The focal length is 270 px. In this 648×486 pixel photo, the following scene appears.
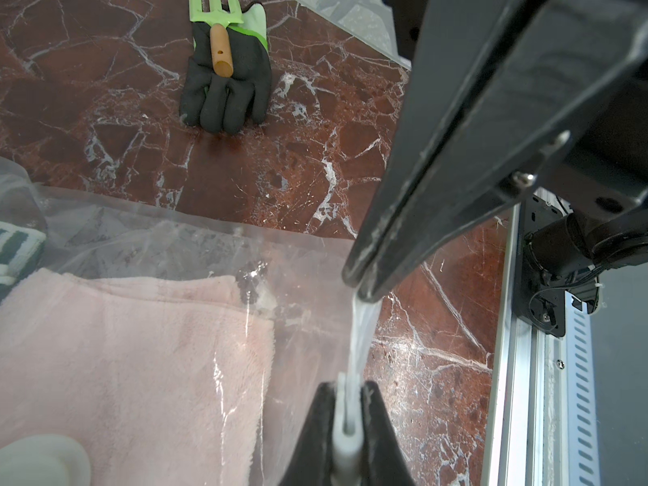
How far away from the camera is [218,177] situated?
310 millimetres

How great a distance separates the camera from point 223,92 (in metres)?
0.340

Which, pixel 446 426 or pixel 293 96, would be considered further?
pixel 293 96

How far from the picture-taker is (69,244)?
0.253 meters

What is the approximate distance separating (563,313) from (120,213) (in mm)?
510

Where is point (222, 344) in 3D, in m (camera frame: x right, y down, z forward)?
(-0.070, 0.067, 0.199)

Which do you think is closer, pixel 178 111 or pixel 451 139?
pixel 451 139

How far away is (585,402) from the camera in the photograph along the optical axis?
0.290 metres

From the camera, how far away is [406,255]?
72 mm

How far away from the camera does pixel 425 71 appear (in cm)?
6.3

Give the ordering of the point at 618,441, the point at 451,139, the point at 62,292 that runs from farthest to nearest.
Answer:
the point at 618,441 > the point at 62,292 > the point at 451,139

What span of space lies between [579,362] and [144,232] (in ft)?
1.663

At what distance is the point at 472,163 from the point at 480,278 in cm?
32.5

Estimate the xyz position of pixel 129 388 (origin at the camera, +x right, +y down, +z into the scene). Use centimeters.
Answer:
(-12.5, 8.8, 18.8)

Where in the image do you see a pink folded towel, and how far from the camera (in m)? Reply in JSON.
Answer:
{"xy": [108, 357], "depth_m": 0.195}

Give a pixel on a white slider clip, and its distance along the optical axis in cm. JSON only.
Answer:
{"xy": [346, 446], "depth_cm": 6.8}

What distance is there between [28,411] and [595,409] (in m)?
0.512

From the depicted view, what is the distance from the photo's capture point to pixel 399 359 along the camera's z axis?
0.889 feet

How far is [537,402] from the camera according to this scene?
11.01 inches
